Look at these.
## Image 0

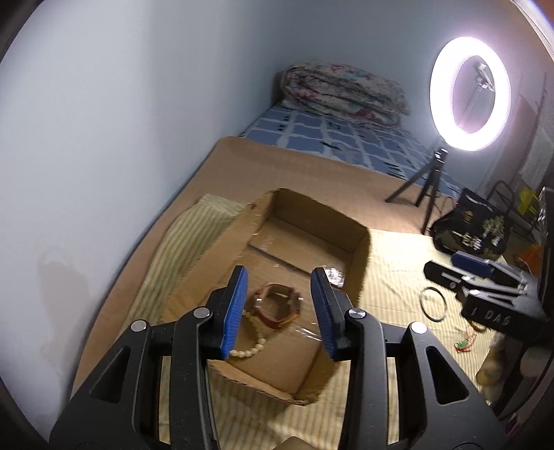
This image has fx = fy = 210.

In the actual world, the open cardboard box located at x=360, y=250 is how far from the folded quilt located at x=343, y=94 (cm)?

99.3 cm

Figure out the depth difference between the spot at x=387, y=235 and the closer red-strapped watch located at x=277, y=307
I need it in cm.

13.7 cm

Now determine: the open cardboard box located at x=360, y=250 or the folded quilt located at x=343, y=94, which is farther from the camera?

the folded quilt

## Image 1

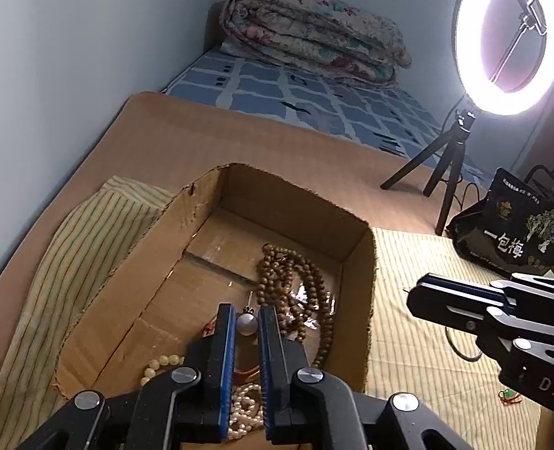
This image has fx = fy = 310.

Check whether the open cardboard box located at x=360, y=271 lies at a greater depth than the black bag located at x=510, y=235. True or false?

false

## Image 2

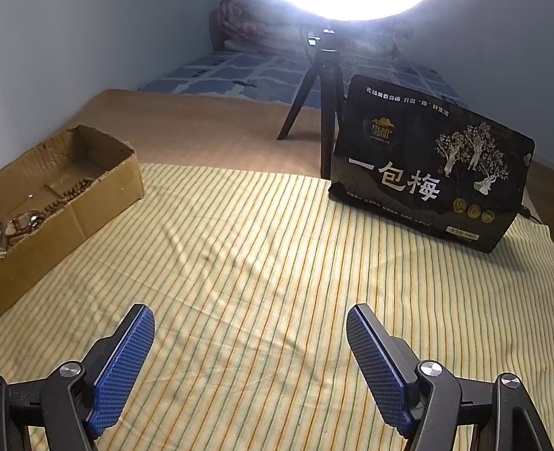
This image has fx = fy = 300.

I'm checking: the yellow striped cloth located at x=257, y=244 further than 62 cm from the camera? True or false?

false

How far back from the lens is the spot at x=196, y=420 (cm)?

18.0 cm

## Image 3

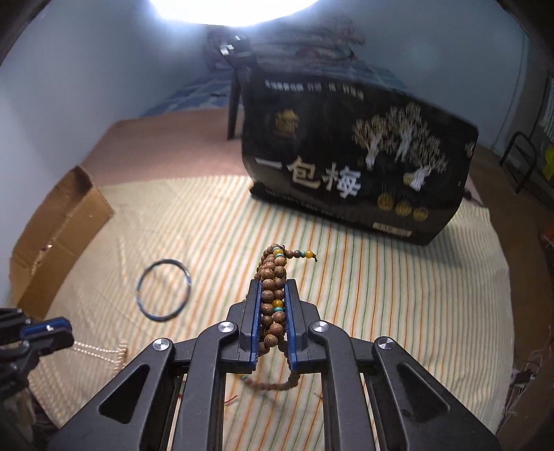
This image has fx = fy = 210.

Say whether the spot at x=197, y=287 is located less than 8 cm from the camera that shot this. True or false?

false

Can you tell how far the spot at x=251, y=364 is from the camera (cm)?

6.5 cm

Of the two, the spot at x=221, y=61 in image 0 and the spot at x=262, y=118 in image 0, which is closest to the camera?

the spot at x=221, y=61 in image 0

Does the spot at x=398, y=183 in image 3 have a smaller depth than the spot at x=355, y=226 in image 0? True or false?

true

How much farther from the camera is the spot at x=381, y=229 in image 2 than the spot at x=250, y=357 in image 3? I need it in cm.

26.9 cm

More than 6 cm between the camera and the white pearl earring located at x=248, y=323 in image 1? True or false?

true

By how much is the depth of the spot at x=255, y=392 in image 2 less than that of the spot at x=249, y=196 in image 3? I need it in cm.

6.8 cm

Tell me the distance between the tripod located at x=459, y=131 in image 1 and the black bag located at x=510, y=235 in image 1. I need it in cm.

18.4 cm

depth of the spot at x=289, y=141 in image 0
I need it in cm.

68.9 cm

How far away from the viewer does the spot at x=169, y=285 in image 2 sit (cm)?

26.4 cm

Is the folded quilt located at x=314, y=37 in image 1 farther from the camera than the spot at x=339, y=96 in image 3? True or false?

true

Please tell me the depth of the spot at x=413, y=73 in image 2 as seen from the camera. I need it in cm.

106.1 cm

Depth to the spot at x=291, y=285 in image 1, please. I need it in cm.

28.3 cm

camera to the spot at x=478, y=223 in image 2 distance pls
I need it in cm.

29.7 cm

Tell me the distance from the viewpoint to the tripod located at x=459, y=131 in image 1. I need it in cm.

41.0 cm

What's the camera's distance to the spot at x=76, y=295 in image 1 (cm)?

21.5 cm

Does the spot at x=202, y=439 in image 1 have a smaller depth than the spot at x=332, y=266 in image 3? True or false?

true

